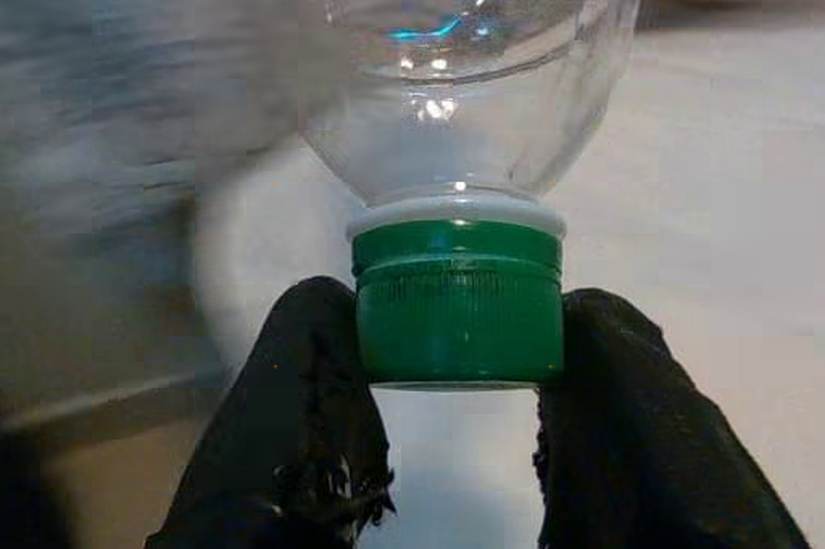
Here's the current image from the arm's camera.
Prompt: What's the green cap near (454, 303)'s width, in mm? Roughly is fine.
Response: 25 millimeters

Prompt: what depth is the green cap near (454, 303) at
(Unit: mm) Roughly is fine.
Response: 77 millimeters

